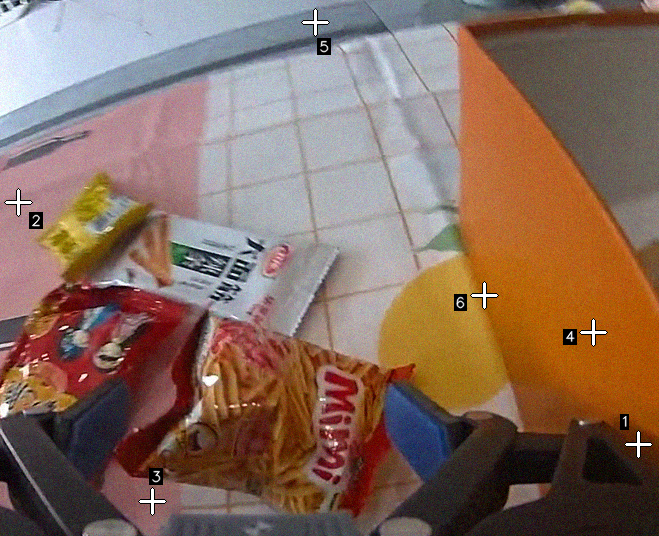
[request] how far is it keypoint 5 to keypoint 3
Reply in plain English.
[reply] Estimated: 57.7 inches.
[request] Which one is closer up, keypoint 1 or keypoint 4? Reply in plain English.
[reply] The nearer one is keypoint 1.
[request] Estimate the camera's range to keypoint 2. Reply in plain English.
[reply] I'd say 14.0 inches.
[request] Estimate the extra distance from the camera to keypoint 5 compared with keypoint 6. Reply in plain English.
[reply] Keypoint 5 is farther by 45.6 inches.
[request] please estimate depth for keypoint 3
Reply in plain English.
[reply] Roughly 7.6 inches.
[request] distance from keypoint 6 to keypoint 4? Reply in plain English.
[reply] The distance is about 4.4 inches.
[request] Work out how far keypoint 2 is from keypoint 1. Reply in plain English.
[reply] I'd say 16.9 inches.
